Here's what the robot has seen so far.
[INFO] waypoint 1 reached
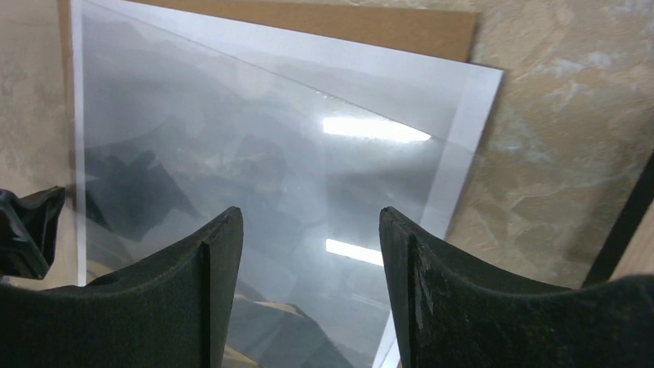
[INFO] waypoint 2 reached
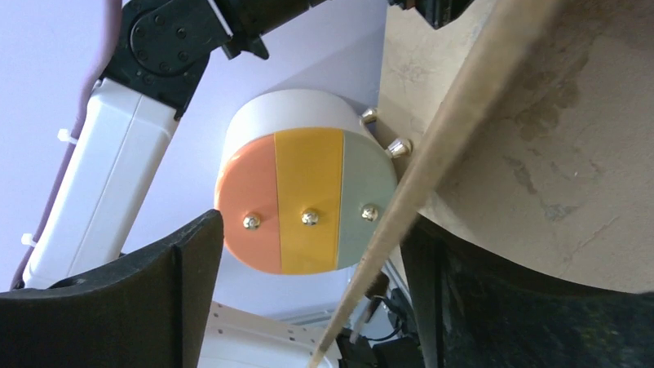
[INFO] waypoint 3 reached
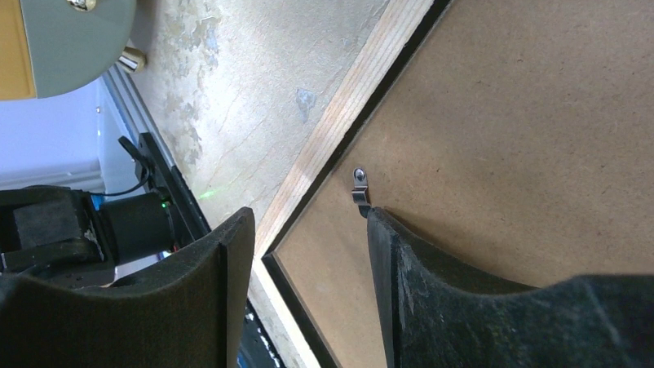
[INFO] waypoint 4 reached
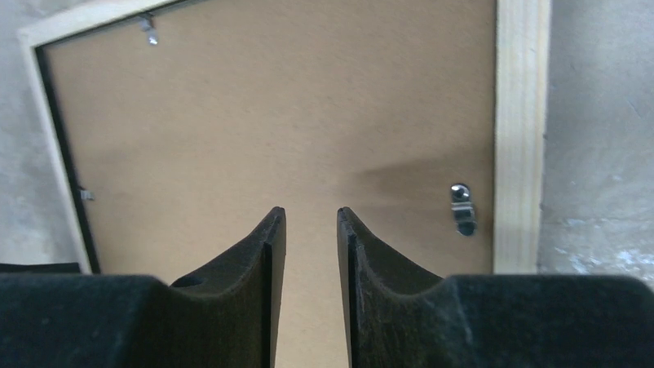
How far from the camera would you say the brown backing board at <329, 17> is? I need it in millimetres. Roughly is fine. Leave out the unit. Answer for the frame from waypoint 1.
169

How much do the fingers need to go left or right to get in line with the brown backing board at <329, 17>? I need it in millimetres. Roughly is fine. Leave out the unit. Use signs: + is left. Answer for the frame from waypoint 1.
-9

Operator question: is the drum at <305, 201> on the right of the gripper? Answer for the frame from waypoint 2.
nope

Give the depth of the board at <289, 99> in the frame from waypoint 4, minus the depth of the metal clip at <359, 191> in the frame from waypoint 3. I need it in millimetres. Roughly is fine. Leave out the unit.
28

